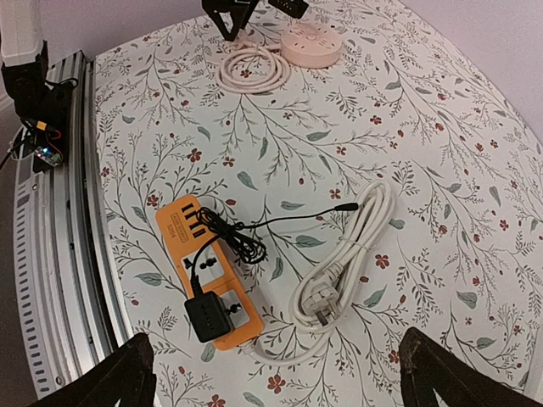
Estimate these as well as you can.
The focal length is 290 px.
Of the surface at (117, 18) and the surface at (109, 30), the surface at (117, 18) is higher.
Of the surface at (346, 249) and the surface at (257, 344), the surface at (257, 344) is lower.
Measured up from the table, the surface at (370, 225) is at 0.030 m.
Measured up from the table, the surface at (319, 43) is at 0.029 m.
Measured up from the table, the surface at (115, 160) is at 0.000 m.
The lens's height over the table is 0.295 m.
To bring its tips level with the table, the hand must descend 0.188 m.
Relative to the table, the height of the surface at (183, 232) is 0.031 m.
